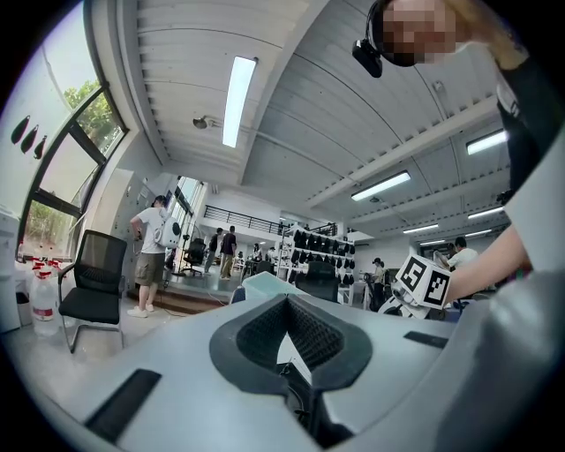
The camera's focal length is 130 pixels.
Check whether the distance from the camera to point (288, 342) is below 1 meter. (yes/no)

Yes.

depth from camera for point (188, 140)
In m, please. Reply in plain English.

In this image, the depth of point (188, 140) is roughly 2.049 meters.

